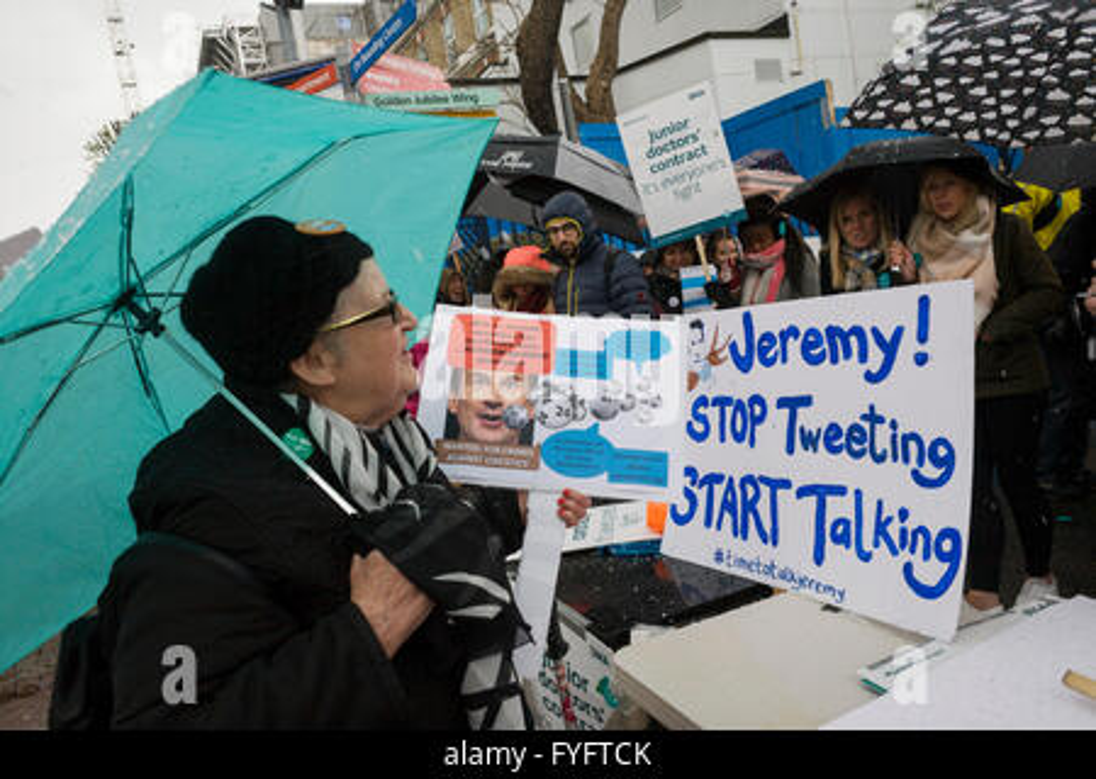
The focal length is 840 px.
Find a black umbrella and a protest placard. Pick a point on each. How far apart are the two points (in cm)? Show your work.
Black umbrella: at (892, 178), depth ≈ 385.6 cm
Protest placard: at (834, 449), depth ≈ 201.9 cm
Difference in the image plane ≈ 143.2 cm
Depth difference = 385.6 - 201.9 = 183.7 cm
Total distance = √(difference in the image plane² + depth difference²) = √(143.2² + 183.7²) = 232.9 cm
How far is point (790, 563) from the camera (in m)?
2.06
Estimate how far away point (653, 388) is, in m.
2.15
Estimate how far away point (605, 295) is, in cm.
546.9
